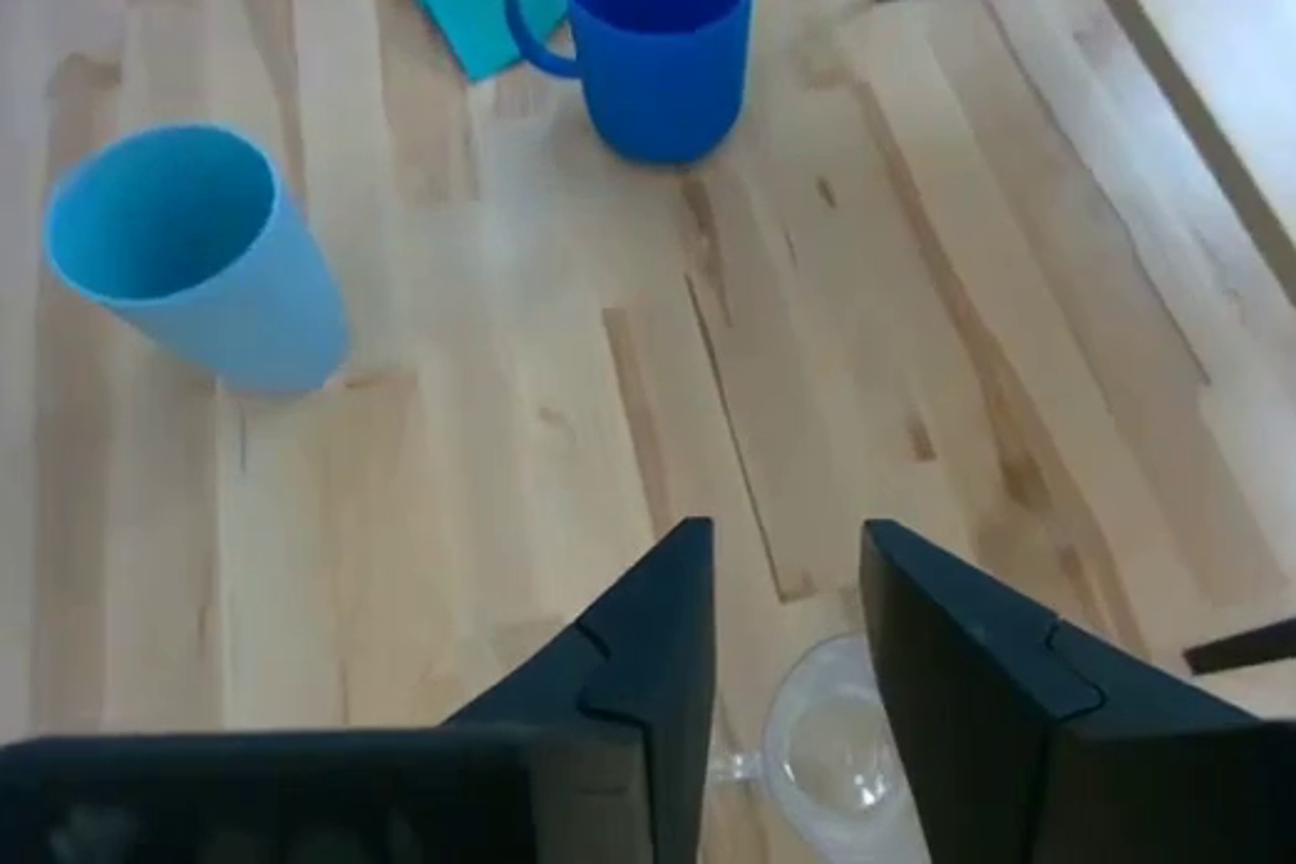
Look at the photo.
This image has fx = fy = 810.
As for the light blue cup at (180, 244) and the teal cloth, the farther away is the teal cloth.
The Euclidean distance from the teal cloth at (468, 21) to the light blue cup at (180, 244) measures twenty-one centimetres.
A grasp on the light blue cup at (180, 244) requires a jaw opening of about eight centimetres.
